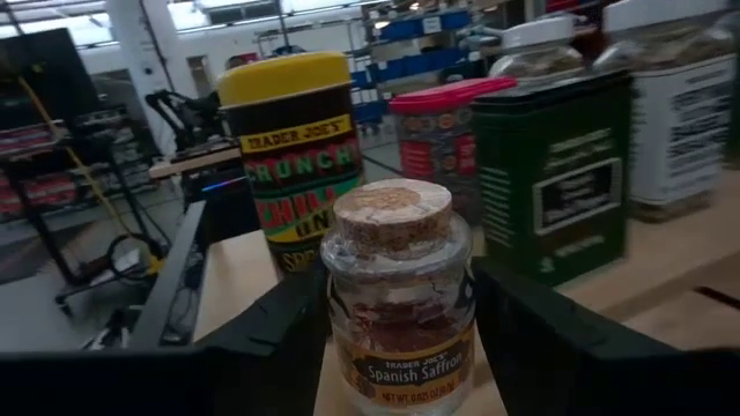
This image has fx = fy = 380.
larger camera distance pixel (x=215, y=201) or pixel (x=157, y=23) ... pixel (x=157, y=23)
distance camera to pixel (x=390, y=262) ... 0.3 ft
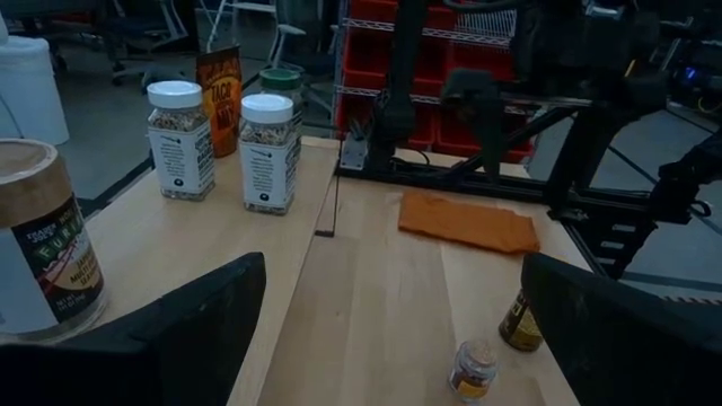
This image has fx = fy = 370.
larger camera distance pixel (x=119, y=37) or pixel (x=419, y=38) ... pixel (x=119, y=37)
distance camera to pixel (x=33, y=89) ... 6.8 ft
